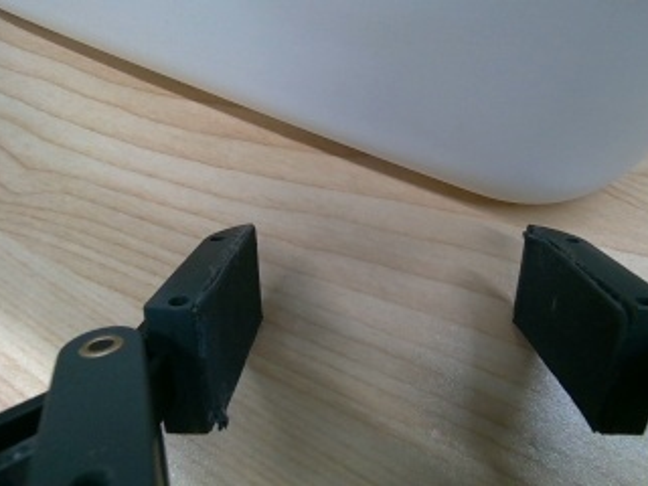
extra depth of the spot at (444, 187) over the spot at (547, 406): 2.9 cm
the spot at (535, 75) distance from viewpoint: 7.4 cm
the spot at (614, 241) vs the spot at (478, 446) nearer camera: the spot at (478, 446)
camera proximity the spot at (120, 183) vs the spot at (434, 408): the spot at (434, 408)
3D distance between the spot at (547, 406) and the spot at (535, 75): 6.8 cm
distance between the spot at (120, 183) and the spot at (614, 241): 13.6 cm
